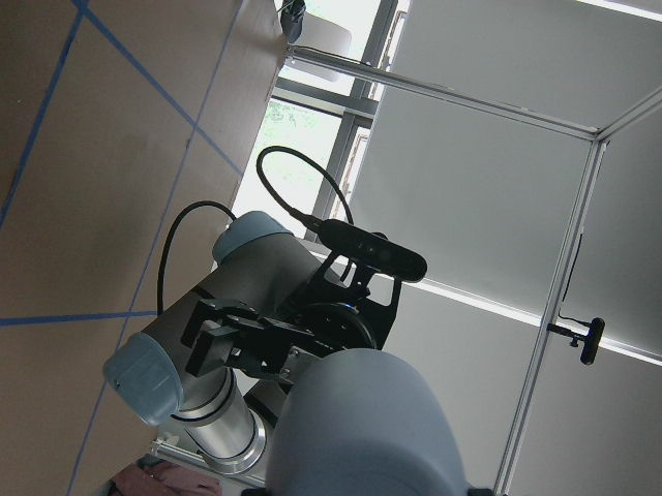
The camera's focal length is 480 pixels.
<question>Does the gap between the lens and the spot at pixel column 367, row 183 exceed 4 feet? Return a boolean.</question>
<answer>True</answer>
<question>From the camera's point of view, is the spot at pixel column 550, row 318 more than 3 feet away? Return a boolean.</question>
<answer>True</answer>
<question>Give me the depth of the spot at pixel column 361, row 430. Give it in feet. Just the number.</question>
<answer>0.5</answer>
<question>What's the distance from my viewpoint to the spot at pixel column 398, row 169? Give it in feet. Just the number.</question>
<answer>7.8</answer>
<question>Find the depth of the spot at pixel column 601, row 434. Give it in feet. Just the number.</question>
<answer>7.2</answer>
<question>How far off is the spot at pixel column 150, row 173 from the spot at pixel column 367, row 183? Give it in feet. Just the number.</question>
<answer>5.4</answer>
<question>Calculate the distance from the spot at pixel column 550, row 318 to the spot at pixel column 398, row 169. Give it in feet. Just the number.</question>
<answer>4.3</answer>
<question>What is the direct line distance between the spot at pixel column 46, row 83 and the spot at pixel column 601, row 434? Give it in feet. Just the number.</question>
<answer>8.2</answer>
